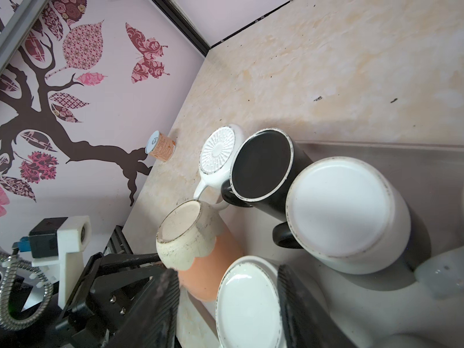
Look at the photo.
### After mirroring the image horizontally, which of the two has the larger x coordinate, the speckled cream mug at x=197, y=245 or the black mug at x=270, y=161?
the speckled cream mug

### If this picture were rotated 180 degrees, would the handle at x=284, y=239 end up to the left or right of the speckled cream mug at x=197, y=245?
left

### Of the white mug at x=222, y=144 and the handle at x=284, y=239, is the handle at x=284, y=239 the one that isn't nearer the camera?
no

